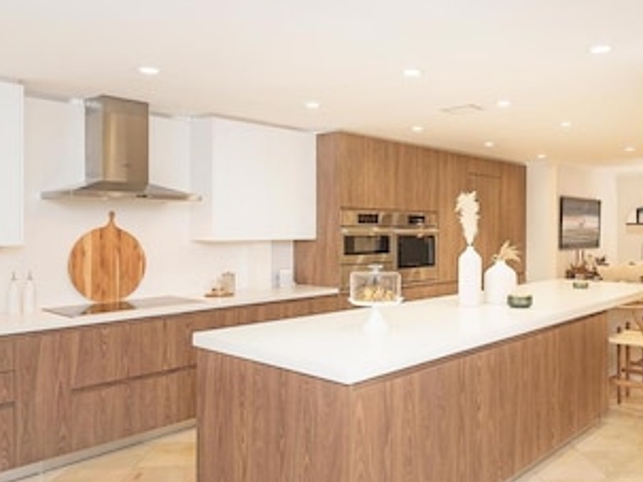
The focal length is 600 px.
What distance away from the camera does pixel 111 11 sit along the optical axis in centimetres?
258

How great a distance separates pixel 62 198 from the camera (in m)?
4.33

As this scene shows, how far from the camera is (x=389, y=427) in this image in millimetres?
2391

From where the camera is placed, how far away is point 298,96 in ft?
13.3

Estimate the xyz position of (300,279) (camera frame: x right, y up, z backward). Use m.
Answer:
(-0.17, -0.35, -5.58)

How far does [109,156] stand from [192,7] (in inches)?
79.4

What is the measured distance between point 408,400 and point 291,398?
1.57 feet

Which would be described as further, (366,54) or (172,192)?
(172,192)

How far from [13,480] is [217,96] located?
259 centimetres

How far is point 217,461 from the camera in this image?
9.22 feet

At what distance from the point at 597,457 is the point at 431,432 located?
5.30ft

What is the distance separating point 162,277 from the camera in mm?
4917

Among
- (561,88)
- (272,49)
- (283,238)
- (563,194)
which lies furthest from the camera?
(563,194)

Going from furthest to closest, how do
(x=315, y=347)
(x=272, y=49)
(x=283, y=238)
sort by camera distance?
(x=283, y=238)
(x=272, y=49)
(x=315, y=347)

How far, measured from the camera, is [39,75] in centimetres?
372

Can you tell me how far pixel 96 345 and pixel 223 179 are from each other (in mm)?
1597

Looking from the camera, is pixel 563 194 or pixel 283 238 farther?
pixel 563 194

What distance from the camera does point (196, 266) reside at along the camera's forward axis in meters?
5.12

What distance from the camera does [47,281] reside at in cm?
439

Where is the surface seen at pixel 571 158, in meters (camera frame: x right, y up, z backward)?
(3.17, 1.04, -7.20)

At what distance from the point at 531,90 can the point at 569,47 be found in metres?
0.90

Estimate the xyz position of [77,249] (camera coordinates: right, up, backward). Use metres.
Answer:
(-1.68, -0.06, -4.49)

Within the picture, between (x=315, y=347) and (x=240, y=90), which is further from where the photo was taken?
(x=240, y=90)
